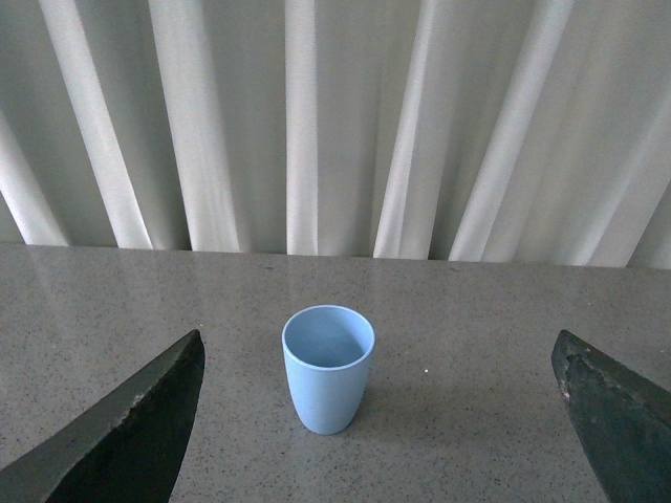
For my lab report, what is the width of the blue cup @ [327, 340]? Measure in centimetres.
About 7 centimetres, judging by the image.

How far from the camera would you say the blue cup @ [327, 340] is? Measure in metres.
Close to 0.41 metres.

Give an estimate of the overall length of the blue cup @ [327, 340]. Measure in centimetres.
Best guess, 12 centimetres.

